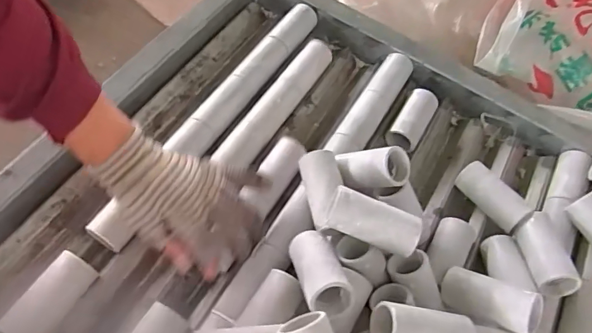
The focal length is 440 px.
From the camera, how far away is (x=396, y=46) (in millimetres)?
609

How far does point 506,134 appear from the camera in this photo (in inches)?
23.40

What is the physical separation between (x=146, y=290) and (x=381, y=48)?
0.434m

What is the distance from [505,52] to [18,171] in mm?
603

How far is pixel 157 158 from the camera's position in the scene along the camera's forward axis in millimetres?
406

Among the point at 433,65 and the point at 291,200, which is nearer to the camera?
the point at 291,200

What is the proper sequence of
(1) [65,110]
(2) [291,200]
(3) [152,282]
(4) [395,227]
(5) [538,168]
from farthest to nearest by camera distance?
1. (5) [538,168]
2. (2) [291,200]
3. (3) [152,282]
4. (4) [395,227]
5. (1) [65,110]

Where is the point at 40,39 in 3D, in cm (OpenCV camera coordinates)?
(-18.9, -9.4, 32.4)

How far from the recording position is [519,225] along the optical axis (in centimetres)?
47.4

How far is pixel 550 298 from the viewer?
0.443 m

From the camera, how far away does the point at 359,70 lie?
632 millimetres

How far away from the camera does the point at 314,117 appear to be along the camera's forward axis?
1.896 ft

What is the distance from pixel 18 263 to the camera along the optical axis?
44.3cm

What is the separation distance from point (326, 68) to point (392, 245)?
29.2 centimetres

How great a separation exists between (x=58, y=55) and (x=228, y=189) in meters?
0.184

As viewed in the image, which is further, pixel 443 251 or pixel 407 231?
pixel 443 251

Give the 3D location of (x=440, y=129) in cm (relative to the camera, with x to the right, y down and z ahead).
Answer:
(19.3, -5.0, 58.6)

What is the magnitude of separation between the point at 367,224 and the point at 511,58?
0.368 meters

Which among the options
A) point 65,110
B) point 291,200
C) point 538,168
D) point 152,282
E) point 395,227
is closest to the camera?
point 65,110

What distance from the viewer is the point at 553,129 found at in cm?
57.2

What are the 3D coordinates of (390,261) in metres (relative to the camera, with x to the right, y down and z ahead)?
(0.094, 0.095, 0.438)

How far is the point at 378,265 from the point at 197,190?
18.7 centimetres

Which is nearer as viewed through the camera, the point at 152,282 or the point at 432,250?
the point at 152,282
